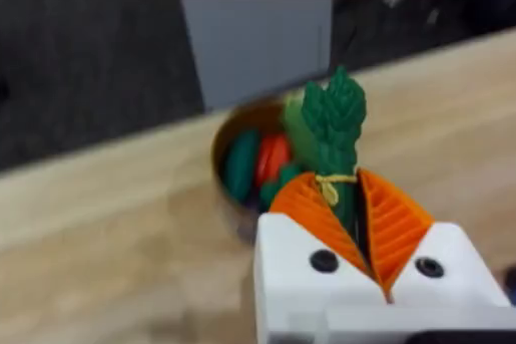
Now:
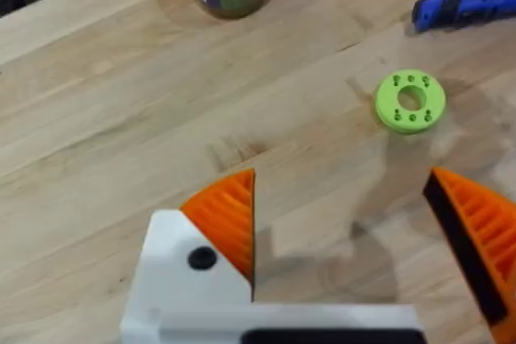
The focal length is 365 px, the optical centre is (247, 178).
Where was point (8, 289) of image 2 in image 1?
out of view
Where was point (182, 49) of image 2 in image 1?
[198, 266]
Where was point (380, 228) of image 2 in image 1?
out of view
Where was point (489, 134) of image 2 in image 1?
out of view
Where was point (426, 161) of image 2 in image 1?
out of view
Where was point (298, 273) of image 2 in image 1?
out of view
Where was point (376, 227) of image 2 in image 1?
out of view
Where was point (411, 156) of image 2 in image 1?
out of view
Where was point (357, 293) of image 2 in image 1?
out of view
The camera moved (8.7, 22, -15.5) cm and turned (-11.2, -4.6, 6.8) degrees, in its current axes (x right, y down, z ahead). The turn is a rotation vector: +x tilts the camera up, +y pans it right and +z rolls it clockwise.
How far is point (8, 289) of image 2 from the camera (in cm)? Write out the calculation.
Same point in image 1: out of view, so can't triangulate
Depth ≈ 48.5 cm
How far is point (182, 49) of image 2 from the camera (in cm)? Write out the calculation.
Same point in image 1: (198, 266)
Lens distortion: small
With the camera's turn undone = (198, 266) rotated by (11.2, 4.6, -6.8) degrees = (235, 196)
Disparity in y = 196 - 49 = 147 px
Pixels from centre = 196 - 178 = 18 px
Depth = (focal length · move down - pixels from centre · move ahead) / disparity = (365 · 22 - 18 · (-15.5)) / 147 = (8030 - (-279)) / 147 = 8309 / 147 = 56.5 cm
